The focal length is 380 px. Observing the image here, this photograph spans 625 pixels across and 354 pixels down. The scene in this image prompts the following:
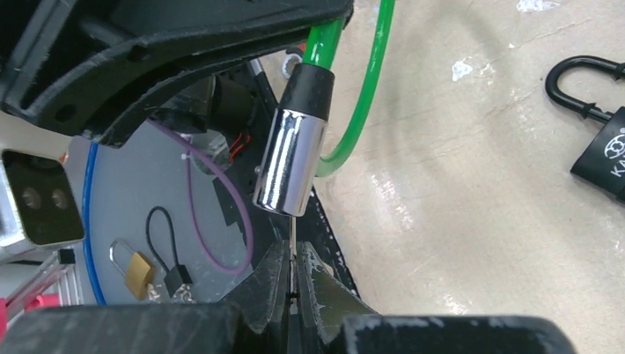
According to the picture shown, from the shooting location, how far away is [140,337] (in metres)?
0.03

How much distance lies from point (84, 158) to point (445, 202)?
25.27 inches

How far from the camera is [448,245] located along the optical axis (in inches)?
12.93

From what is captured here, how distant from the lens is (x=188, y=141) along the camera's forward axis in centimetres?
52.3

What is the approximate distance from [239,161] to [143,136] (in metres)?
0.22

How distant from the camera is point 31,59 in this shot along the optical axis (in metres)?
0.12

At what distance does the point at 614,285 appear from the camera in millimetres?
265

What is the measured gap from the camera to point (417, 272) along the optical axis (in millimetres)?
340

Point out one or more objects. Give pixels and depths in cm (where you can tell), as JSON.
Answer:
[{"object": "key", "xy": [292, 238]}, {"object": "small brass padlock", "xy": [135, 273], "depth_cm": 54.1}, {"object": "black padlock", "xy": [623, 158], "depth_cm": 24.9}]

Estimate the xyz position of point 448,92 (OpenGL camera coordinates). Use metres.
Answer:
(0.120, 0.074, -0.342)

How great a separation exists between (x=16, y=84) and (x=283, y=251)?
3.99 inches

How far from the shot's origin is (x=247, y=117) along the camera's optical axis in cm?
44.4

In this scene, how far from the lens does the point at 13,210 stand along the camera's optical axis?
5.44 inches

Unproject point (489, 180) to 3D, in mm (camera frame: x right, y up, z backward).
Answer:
(145, -3, -316)

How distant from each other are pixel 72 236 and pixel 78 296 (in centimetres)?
59.5

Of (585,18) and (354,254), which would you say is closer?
(585,18)

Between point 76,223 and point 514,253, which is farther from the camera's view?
point 514,253

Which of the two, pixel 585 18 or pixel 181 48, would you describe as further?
pixel 585 18
